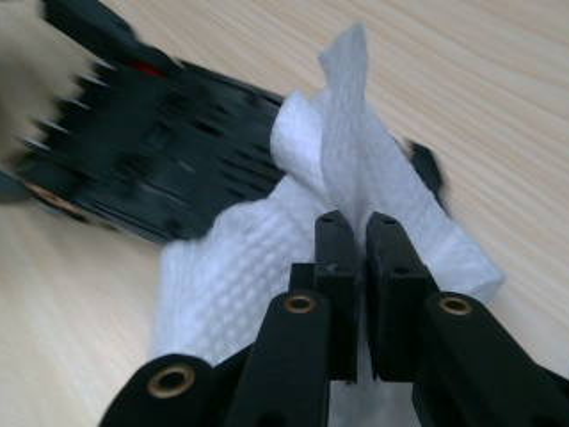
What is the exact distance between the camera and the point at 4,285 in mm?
153

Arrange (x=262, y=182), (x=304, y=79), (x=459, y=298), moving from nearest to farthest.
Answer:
(x=459, y=298) → (x=262, y=182) → (x=304, y=79)

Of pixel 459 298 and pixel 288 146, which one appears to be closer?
pixel 459 298

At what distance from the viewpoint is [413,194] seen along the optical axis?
0.11 metres

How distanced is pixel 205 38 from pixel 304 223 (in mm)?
166

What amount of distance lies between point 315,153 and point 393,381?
0.185ft

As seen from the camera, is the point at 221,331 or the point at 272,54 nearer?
the point at 221,331

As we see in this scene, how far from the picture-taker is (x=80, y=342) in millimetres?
138

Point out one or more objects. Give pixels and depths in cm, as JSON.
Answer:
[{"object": "bunched white wipe", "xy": [251, 267], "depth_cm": 9.4}]

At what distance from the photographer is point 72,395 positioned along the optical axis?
0.13 meters

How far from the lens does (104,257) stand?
154 millimetres

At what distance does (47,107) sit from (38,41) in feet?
0.20

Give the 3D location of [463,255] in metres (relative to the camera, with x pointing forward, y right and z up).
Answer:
(0.103, 0.049, -0.011)

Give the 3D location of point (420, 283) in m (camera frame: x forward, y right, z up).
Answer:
(0.068, 0.025, -0.013)

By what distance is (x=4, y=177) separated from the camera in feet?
0.42

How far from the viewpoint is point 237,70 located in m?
0.20

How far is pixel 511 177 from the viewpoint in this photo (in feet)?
0.50

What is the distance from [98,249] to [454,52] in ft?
0.63
